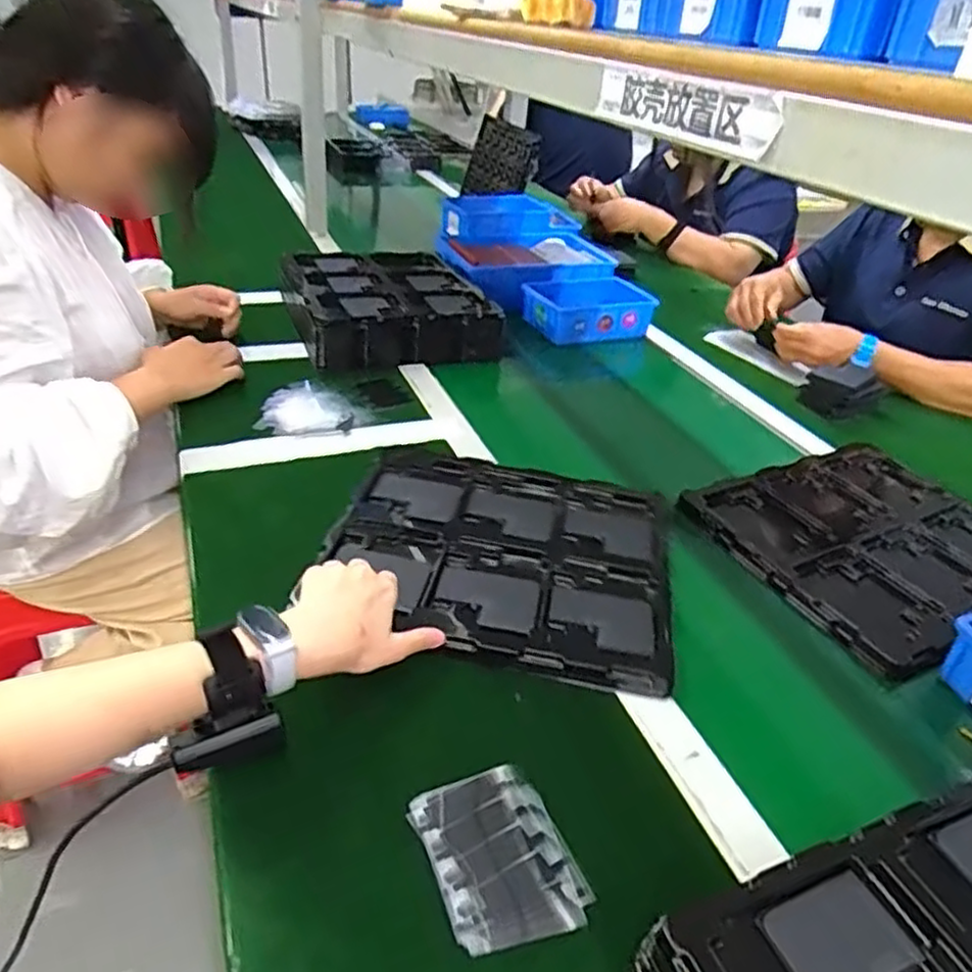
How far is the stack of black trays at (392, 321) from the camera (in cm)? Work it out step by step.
Endpoints: (290, 316), (501, 309)
Real span ≈ 33.8 cm
Span in the image = sqrt((501 - 290)^2 + (316 - 309)^2) = 211 px
Focal length ≈ 730 px
Distance from the camera = focal length * real span / span in the image = 730 * 33.8 / 211 = 116.9 cm
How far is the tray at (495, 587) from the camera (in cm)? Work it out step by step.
Endpoints: (323, 542), (670, 612)
Real span ≈ 34.2 cm
Span in the image = sqrt((670 - 323)^2 + (612 - 542)^2) = 354 px
Distance from the camera = focal length * real span / span in the image = 730 * 34.2 / 354 = 70.5 cm
